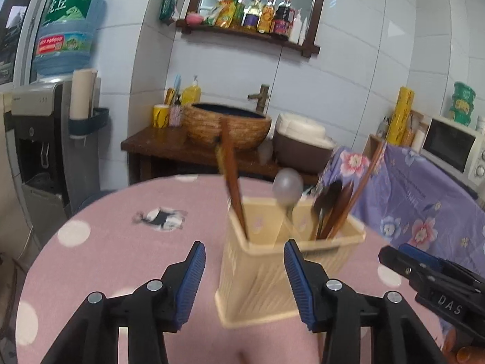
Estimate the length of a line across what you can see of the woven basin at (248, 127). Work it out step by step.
Actual size ≈ 34.2 cm
Opposite edges: (183, 120), (268, 132)
Size in the image = √((268 - 183)² + (132 - 120)²) = 86 px
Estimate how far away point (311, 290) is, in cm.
7.9
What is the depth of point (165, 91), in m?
1.020
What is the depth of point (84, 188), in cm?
71.2
